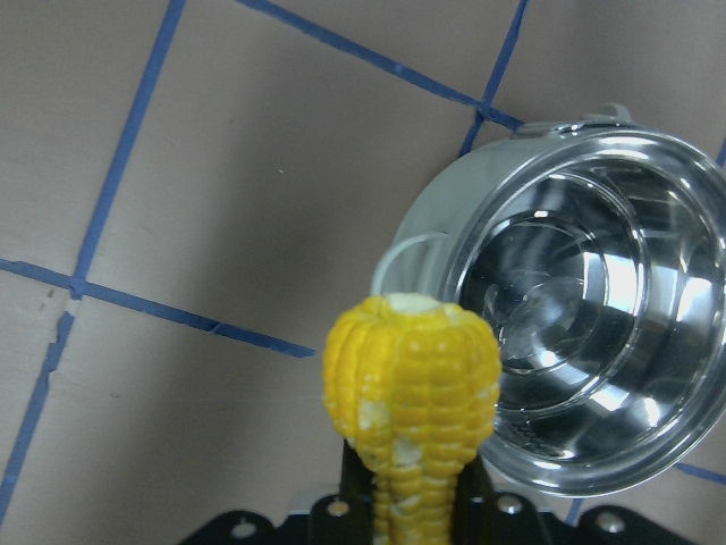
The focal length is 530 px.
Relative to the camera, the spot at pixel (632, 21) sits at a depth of 45 cm.
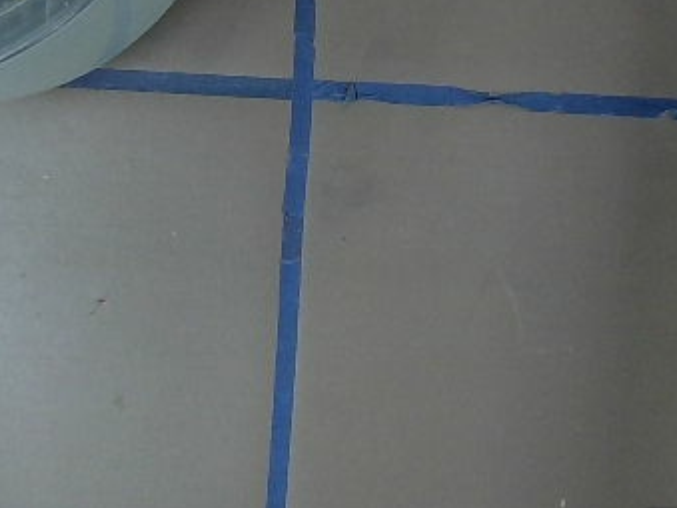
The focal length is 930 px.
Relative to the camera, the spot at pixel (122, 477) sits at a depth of 48 cm.
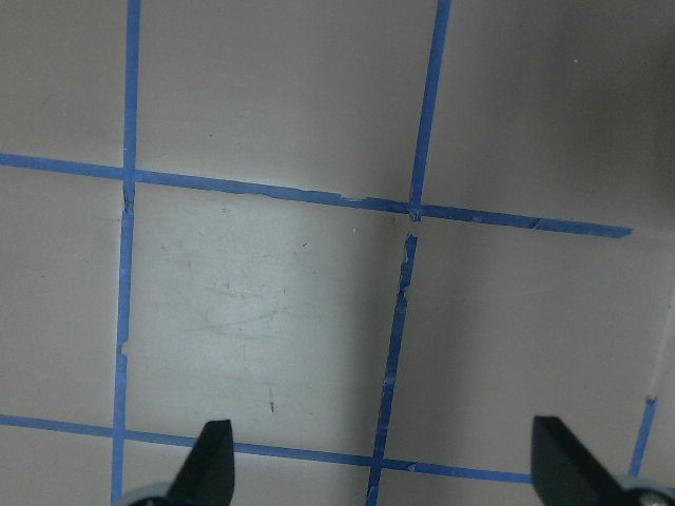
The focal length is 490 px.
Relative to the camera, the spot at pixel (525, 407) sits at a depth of 45 cm.
